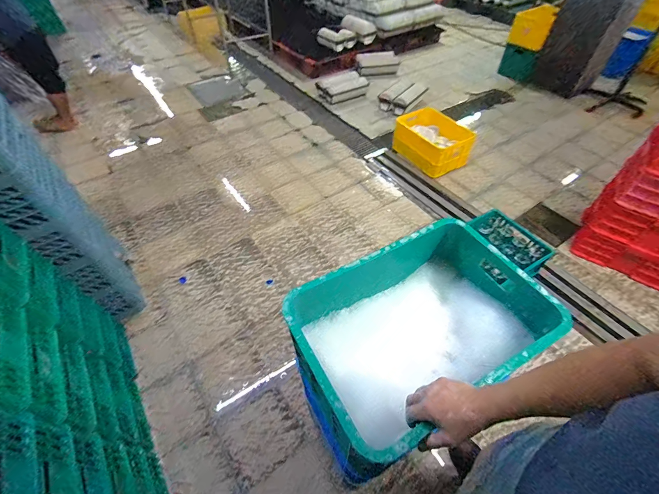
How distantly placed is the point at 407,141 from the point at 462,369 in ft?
6.818

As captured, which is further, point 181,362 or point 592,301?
point 592,301

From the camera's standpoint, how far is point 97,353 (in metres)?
1.230

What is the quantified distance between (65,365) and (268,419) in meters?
0.764

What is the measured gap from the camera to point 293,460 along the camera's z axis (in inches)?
48.45

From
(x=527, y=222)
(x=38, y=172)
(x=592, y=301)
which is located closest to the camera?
(x=38, y=172)

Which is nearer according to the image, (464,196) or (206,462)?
(206,462)

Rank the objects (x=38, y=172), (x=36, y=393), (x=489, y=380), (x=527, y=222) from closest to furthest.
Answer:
1. (x=489, y=380)
2. (x=36, y=393)
3. (x=38, y=172)
4. (x=527, y=222)

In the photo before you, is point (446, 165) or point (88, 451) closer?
point (88, 451)

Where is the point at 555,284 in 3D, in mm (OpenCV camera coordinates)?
(1290, 217, 1805)

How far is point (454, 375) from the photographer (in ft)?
2.474

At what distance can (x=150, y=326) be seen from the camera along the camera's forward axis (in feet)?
5.456

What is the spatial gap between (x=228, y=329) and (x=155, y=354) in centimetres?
35.8

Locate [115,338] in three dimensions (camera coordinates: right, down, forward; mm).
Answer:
(-989, 422, 1458)

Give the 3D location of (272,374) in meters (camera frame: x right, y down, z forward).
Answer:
(-0.264, 0.594, 1.466)

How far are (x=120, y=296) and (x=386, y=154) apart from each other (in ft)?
6.970

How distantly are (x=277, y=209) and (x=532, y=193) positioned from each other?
187.0cm

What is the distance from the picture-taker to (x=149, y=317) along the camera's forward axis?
1693 millimetres

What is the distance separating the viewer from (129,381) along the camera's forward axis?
1.366 metres

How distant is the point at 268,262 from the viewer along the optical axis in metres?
1.893

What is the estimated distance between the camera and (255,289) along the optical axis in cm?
177.7

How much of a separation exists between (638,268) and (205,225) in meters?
2.663

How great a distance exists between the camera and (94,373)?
3.747 feet
